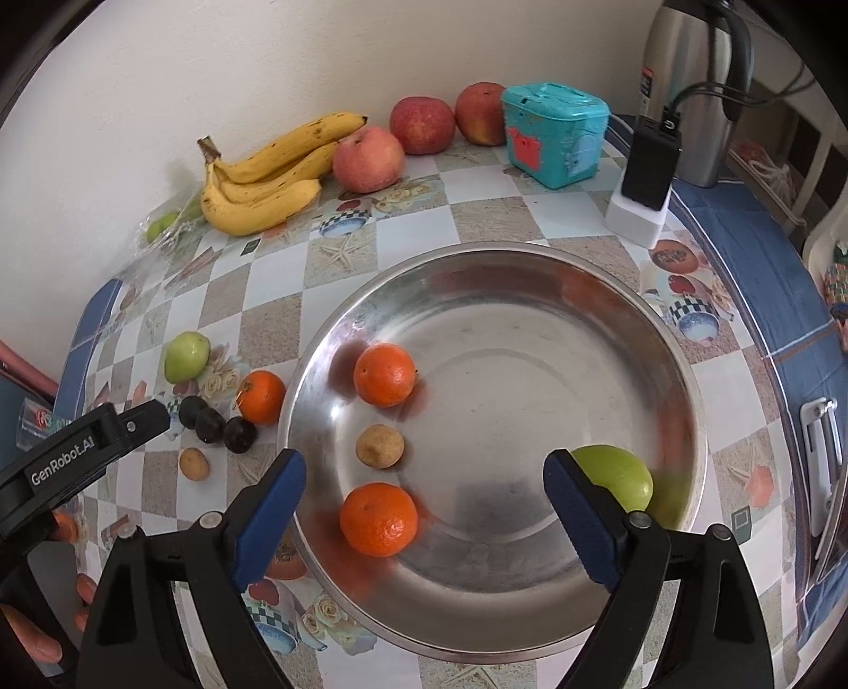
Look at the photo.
In physical terms, which is narrower: the orange seen at (378,518) or the small brown round fruit seen at (381,443)?
1) the orange
2) the small brown round fruit
2
To place the orange seen at (378,518) at the green fruit seen at (616,469), which direction across the image would it travel, left or right?
1) right
2) left
1
Would getting the steel bowl seen at (534,352) to the green fruit seen at (616,469) involve moving it closer to the camera or farther from the camera?
1) closer
2) farther
1
Looking at the picture, would you say the steel bowl seen at (534,352) is left or right of the orange seen at (378,518)?
1) left
2) right
2
In the picture, would the small brown round fruit seen at (381,443) be moved right or left to get to the steel bowl seen at (534,352)?
1) left
2) right
2
In this photo, which way must the steel bowl seen at (534,352) travel vertically to reach the orange seen at (378,518): up or down?
1) down
2) up
1
